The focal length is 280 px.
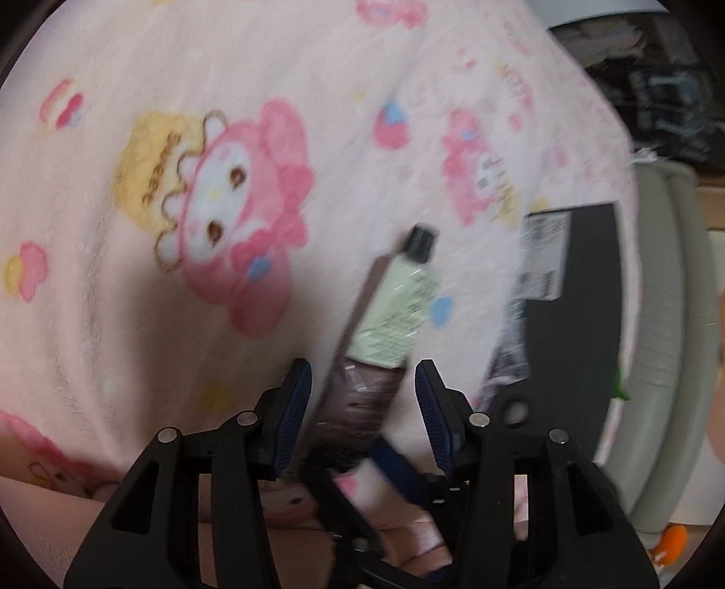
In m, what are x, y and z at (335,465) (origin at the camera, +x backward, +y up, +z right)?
(-0.117, -0.083, -0.012)

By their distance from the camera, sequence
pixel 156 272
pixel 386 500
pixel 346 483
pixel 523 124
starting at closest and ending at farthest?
pixel 156 272
pixel 346 483
pixel 386 500
pixel 523 124

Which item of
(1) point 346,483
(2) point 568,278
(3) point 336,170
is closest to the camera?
(3) point 336,170

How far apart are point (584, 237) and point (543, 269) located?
0.052 m

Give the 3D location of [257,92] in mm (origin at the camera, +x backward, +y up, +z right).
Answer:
(-93, 91, -46)

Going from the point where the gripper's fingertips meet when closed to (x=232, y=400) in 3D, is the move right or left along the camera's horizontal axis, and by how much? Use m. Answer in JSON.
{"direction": "left", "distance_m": 0.054}

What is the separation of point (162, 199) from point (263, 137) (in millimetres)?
49

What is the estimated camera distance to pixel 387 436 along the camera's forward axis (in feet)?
0.495

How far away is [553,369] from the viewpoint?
0.166 meters

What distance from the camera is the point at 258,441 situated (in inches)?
2.75

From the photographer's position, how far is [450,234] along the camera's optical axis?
0.161m

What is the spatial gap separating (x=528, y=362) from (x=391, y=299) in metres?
0.143

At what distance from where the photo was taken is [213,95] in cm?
8.2

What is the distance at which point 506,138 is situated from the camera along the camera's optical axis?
0.204 m

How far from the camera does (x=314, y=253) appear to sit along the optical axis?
119 mm

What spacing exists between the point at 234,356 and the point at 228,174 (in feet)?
0.240

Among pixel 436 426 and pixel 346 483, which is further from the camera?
pixel 346 483

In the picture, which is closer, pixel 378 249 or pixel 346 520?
pixel 346 520

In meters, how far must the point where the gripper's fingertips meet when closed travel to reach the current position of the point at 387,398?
0.020

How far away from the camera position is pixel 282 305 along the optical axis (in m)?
0.113

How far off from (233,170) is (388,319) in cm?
9.1

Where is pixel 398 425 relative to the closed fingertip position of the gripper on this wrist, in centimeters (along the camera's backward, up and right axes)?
(-2.4, -4.3, 2.3)

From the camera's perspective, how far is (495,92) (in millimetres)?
197

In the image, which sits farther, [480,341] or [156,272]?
[480,341]

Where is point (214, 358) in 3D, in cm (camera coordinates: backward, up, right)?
(-9.8, -2.5, -5.8)

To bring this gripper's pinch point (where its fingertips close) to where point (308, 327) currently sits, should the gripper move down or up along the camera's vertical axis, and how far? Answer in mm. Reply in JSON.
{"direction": "up", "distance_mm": 21}

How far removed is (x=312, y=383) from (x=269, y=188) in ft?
0.292
